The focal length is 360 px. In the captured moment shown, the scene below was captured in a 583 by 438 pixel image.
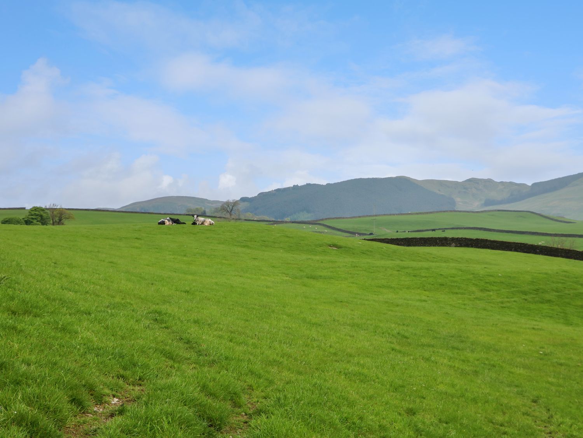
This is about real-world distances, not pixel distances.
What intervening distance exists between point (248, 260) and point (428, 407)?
26276 mm

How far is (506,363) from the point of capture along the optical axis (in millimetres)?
16516

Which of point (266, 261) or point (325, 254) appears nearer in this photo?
point (266, 261)

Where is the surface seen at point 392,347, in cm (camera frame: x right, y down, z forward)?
(447, 567, 1602)

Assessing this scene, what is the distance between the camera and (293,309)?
19.0 meters

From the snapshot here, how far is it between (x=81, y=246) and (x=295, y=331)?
24.3 m

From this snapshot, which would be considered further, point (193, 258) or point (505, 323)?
point (193, 258)

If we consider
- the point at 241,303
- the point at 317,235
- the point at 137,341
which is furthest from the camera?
the point at 317,235

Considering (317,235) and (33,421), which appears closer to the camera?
(33,421)

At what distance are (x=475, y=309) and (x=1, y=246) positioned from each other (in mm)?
31520

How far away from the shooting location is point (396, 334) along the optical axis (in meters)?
18.1

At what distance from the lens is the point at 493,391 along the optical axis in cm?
1310

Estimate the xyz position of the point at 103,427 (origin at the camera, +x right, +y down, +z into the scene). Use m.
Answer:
(-3.30, 3.64, 6.32)

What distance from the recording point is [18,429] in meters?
5.62

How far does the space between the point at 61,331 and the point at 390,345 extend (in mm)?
12740

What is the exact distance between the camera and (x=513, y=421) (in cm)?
1124

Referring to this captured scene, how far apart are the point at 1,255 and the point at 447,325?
75.7 ft

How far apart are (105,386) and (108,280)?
32.6ft

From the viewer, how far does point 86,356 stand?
8.20m

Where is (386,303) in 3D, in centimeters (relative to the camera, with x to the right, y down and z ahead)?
(668, 598, 2547)

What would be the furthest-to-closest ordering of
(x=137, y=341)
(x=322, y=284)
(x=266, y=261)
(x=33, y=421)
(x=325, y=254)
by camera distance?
1. (x=325, y=254)
2. (x=266, y=261)
3. (x=322, y=284)
4. (x=137, y=341)
5. (x=33, y=421)

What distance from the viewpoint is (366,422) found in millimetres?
8742

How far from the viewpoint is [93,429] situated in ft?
20.8
